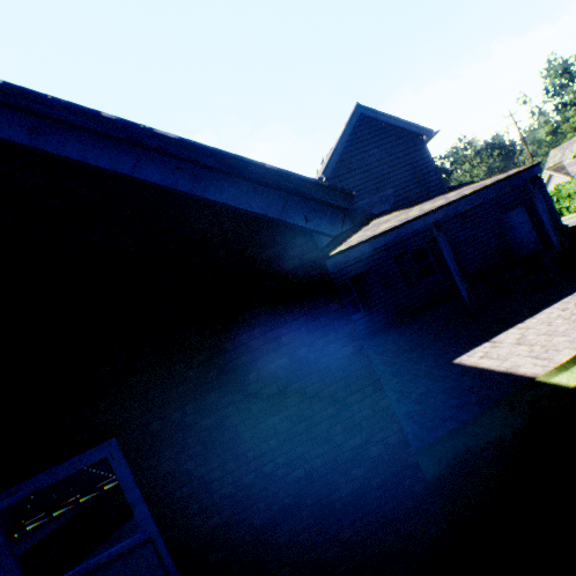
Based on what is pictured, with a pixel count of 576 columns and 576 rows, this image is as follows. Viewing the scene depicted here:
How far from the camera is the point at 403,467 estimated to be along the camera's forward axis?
3.15m

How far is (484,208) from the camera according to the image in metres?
16.7

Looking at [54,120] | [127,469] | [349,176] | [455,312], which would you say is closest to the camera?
[54,120]

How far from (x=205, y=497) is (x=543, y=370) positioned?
5.59m

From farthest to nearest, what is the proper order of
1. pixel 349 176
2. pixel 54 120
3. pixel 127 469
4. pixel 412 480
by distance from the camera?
pixel 349 176 → pixel 412 480 → pixel 127 469 → pixel 54 120

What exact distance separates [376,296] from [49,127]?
46.9ft

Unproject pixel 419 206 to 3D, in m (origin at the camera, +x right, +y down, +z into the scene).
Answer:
(4.78, -2.97, 13.13)

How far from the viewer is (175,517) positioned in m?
2.91

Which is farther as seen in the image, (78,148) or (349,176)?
(349,176)

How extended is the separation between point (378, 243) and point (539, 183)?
1229 centimetres

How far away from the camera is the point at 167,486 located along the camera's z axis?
9.60 feet

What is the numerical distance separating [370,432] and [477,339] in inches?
267

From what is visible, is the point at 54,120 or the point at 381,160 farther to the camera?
the point at 381,160

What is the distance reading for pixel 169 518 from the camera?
2.91 meters

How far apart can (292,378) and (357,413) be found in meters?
0.65

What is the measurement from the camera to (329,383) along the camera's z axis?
10.3 feet

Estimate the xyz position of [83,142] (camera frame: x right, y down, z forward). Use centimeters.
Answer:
(-135, -97, 258)

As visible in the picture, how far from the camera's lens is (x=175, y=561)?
2.89 meters

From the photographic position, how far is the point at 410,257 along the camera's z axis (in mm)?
16053

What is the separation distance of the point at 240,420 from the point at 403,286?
14.0 meters

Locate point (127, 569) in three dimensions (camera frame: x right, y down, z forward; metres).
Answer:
(-2.66, 4.72, 6.40)

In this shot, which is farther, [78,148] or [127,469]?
[127,469]

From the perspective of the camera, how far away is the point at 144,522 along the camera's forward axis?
288cm
